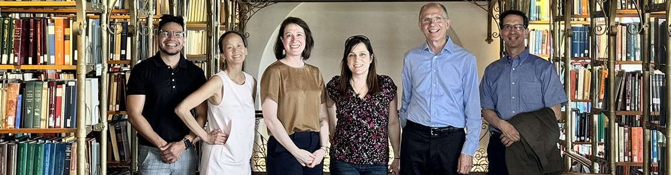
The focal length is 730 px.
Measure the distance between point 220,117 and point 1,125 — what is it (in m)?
1.06

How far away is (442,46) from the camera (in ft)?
11.3

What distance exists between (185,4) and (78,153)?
245 centimetres

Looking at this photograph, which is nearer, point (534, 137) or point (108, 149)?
point (534, 137)

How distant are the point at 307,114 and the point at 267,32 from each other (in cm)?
651

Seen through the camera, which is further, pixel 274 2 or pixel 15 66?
pixel 274 2

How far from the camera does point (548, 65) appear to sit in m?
3.63

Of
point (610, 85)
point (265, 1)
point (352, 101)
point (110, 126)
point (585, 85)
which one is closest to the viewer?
point (352, 101)

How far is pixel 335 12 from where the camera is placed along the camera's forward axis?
32.7 feet

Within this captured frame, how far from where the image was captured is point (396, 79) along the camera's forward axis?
1014cm

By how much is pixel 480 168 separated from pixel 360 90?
5.70 m

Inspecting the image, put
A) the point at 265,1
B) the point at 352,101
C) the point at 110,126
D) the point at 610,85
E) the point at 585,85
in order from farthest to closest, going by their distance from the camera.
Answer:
the point at 265,1 > the point at 585,85 > the point at 110,126 > the point at 610,85 > the point at 352,101

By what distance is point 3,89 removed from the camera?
3.53 m

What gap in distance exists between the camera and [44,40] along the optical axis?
3542mm

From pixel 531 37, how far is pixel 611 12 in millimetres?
4052

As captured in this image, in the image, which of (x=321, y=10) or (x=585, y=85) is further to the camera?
(x=321, y=10)

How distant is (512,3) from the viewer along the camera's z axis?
306 inches

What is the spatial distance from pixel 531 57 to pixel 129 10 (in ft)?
9.19

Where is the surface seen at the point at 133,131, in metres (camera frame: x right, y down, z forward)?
(-1.35, 0.29, 4.90)

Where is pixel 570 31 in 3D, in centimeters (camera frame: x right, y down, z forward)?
(177, -42, 541)

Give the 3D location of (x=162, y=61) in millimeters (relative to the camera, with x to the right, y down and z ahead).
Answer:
(-869, -132, 3704)

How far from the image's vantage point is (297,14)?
9.99 metres

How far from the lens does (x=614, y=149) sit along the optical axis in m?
4.38
